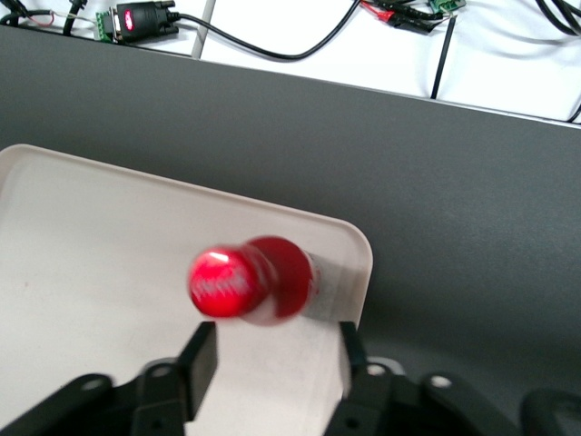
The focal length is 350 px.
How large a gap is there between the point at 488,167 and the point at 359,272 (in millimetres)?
148

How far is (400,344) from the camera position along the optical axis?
11.55 inches

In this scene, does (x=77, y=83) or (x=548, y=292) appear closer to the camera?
(x=548, y=292)

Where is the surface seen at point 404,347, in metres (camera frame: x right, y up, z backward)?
(0.092, -0.108, -0.293)

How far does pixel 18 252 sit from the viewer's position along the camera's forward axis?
1.095 ft

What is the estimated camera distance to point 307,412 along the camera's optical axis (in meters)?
0.292

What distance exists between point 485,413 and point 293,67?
33.4 centimetres

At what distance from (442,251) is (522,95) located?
16.9 cm

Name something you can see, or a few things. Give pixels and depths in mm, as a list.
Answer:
- cream tray (90, 253): 328 mm
- small red coke bottle (250, 282): 138 mm

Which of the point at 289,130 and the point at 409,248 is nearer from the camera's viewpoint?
the point at 409,248

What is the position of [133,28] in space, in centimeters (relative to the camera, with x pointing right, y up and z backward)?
(-16.2, 19.1, -34.8)

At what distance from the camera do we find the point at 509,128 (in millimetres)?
311

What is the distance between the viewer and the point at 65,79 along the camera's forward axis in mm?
355

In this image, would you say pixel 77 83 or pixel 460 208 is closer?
pixel 460 208

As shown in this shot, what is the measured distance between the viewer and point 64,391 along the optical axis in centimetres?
9.8

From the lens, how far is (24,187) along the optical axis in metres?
0.343

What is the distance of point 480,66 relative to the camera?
0.332 meters

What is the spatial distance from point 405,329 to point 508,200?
0.472 feet
